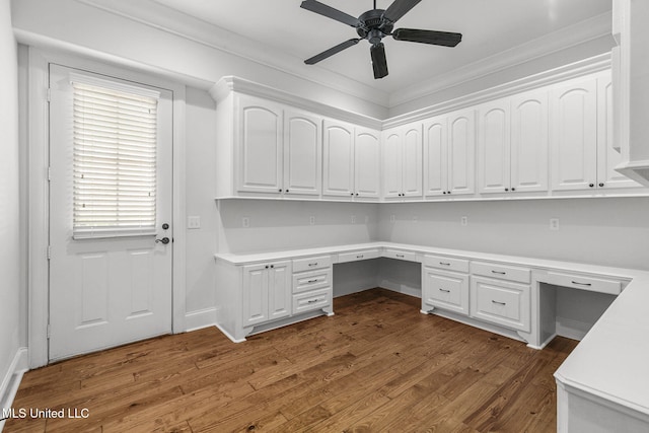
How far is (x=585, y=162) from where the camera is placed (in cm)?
270

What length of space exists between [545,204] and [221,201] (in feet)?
11.1

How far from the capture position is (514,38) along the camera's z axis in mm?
3240

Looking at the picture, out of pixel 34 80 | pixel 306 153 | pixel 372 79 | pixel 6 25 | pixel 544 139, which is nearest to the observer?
pixel 6 25

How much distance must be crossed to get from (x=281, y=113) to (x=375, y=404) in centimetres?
285

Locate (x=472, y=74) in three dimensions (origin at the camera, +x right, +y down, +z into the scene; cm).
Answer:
(181, -174, 381)

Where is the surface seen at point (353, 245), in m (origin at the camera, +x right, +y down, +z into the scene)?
(0.39, 0.39, 4.16)

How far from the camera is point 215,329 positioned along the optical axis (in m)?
3.27

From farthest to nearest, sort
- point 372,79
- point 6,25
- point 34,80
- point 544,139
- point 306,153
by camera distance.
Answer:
1. point 372,79
2. point 306,153
3. point 544,139
4. point 34,80
5. point 6,25

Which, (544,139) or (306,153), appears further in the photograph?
(306,153)

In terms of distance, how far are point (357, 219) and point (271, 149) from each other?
6.15 ft

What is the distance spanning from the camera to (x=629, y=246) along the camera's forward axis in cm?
273

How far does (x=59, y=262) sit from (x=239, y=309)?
59.4 inches

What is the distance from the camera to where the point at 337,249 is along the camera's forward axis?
3.77 metres

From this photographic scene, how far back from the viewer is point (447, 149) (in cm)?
369

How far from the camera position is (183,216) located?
3.14 meters

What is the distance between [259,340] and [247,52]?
9.88 feet

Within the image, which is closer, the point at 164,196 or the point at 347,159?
the point at 164,196

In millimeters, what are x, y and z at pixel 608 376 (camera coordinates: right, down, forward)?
(807, 454, 883)

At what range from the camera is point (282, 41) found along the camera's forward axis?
11.2ft

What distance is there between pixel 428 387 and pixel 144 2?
12.7ft

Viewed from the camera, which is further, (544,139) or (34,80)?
(544,139)

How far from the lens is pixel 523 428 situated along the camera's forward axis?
177cm
